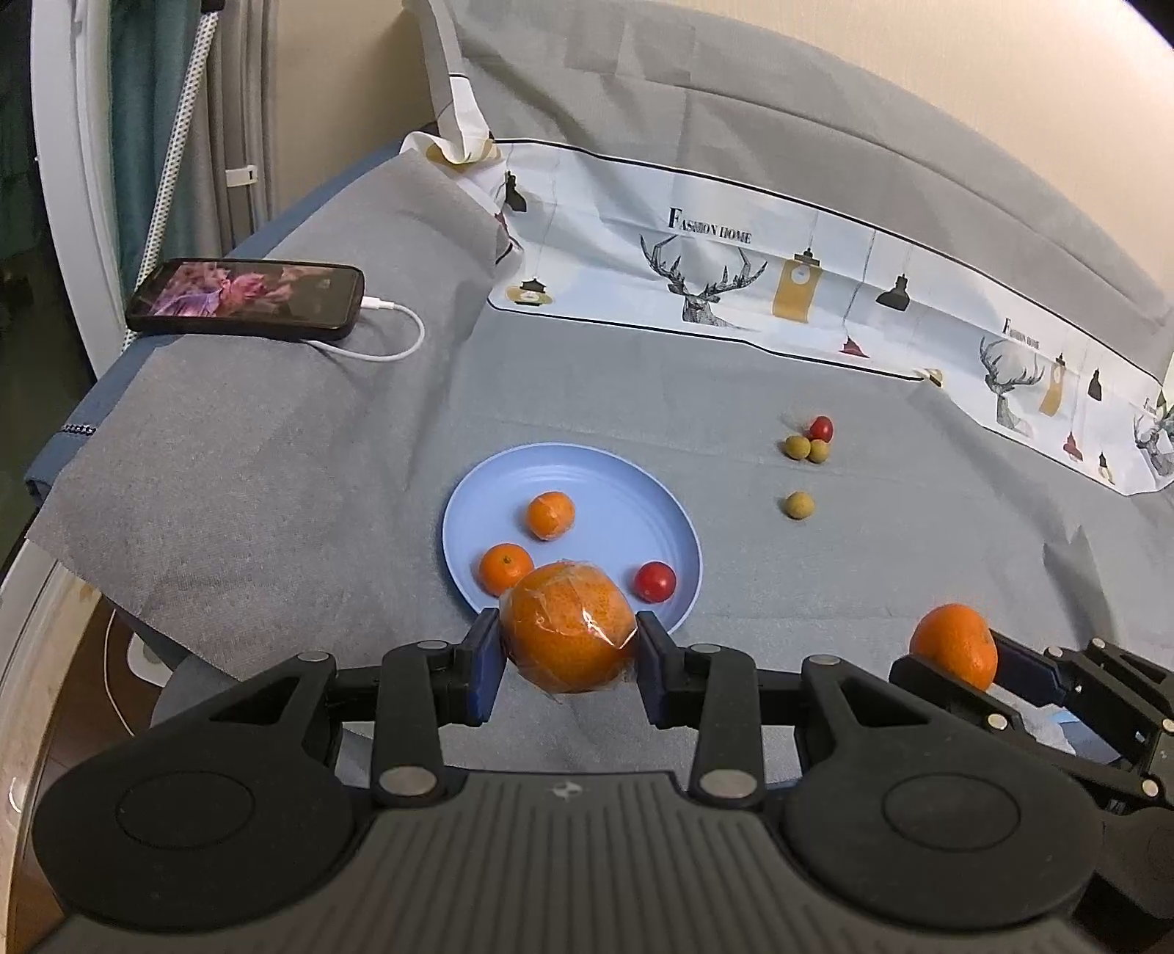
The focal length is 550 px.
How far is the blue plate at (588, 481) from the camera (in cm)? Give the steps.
Real size ≈ 20.0 cm
Opposite edges: (443, 519), (699, 545)
Size in pixels = √((699 − 443)² + (545 − 519)²) = 257 px
Depth = focal length × real size ÷ size in pixels = 550 × 20.0 ÷ 257 = 42.8 cm
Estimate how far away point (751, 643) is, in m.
0.404
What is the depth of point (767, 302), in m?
0.752
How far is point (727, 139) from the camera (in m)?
0.607
